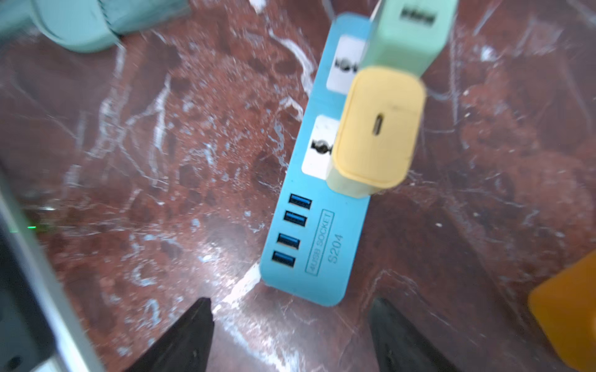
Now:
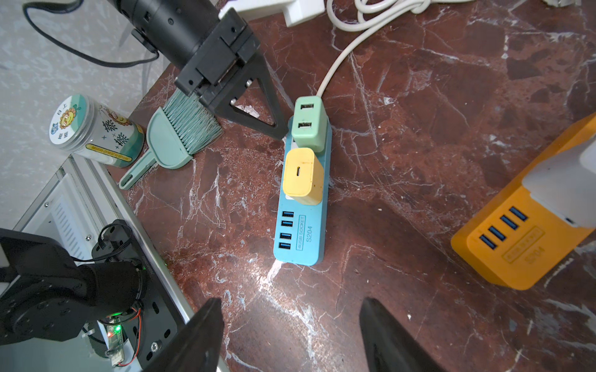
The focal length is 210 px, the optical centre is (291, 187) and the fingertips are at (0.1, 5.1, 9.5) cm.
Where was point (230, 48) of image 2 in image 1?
out of view
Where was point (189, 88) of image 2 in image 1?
out of view
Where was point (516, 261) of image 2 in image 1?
out of view
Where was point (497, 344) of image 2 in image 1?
out of view
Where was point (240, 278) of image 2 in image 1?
[180, 285]
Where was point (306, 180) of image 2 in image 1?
[395, 151]
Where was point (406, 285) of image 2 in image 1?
[452, 347]
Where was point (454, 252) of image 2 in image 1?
[530, 313]
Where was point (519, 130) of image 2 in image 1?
out of view
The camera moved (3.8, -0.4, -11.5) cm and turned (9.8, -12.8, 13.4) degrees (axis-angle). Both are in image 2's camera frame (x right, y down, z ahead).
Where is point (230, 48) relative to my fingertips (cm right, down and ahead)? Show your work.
In image 1: out of view, so can't triangulate
Depth: about 14.9 cm
Right of the camera: about -4.3 cm
Down from the camera: about -9.2 cm
From the fingertips = (right, down, depth) - fingertips = (-4.3, -9.2, 14.9) - (0.1, 5.1, 9.5) = (-4.4, -14.3, 5.4) cm
Between the fingers? no
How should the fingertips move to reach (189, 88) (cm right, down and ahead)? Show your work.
In image 1: out of view, so can't triangulate
Depth: about 15.2 cm
Right of the camera: about -7.4 cm
Down from the camera: about -6.7 cm
From the fingertips = (right, down, depth) - fingertips = (-7.4, -6.7, 15.2) - (0.1, 5.1, 9.5) = (-7.5, -11.8, 5.7) cm
Between the fingers? no
